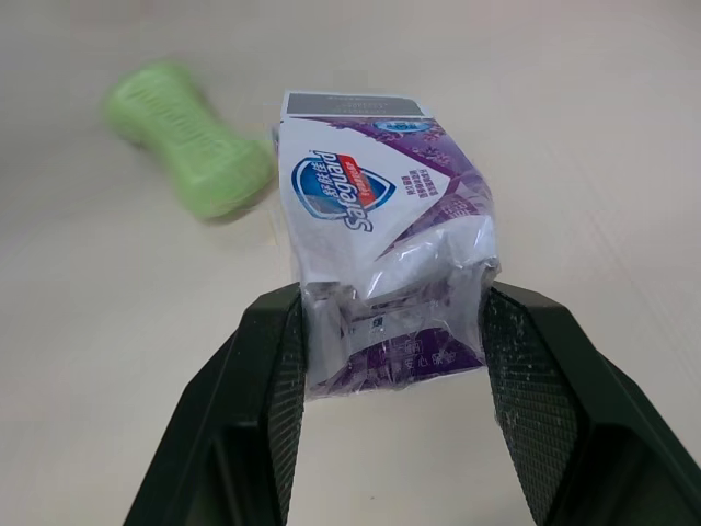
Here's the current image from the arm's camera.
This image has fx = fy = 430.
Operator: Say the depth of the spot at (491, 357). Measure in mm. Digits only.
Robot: 96
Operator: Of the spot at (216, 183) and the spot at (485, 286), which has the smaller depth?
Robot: spot at (485, 286)
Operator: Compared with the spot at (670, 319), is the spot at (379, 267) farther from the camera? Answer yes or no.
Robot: No
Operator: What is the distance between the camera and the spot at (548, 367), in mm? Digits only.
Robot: 67
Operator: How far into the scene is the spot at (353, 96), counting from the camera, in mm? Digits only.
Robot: 147
